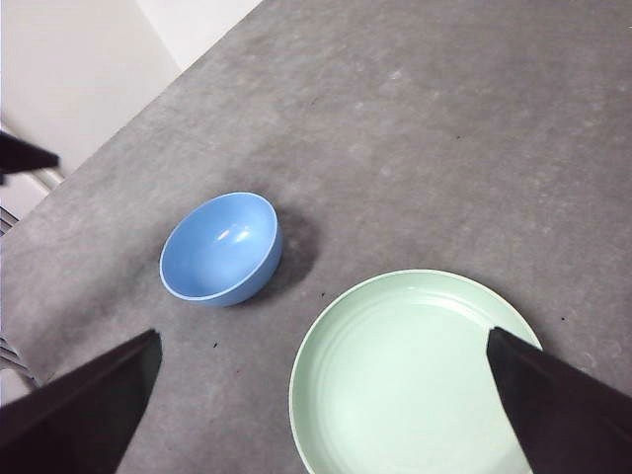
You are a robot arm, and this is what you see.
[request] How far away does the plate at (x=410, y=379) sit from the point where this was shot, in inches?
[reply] 14.4 in.
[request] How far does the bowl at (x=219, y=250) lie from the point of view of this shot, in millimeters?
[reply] Depth: 519 mm.
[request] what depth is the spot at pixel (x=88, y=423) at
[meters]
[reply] Roughly 0.092 m from the viewpoint.
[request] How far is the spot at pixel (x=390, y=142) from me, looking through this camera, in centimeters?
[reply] It's 54.4 cm away.
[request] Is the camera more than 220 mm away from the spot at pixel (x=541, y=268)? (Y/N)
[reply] Y.
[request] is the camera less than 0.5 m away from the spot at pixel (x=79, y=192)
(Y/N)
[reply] N.
